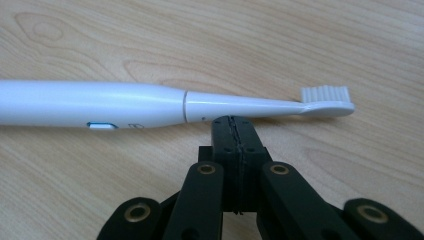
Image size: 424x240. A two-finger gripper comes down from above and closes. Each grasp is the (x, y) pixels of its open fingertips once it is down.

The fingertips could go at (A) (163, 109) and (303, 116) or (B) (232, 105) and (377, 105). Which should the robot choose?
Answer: B

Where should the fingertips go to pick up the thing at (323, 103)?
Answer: [[243, 96], [372, 120]]

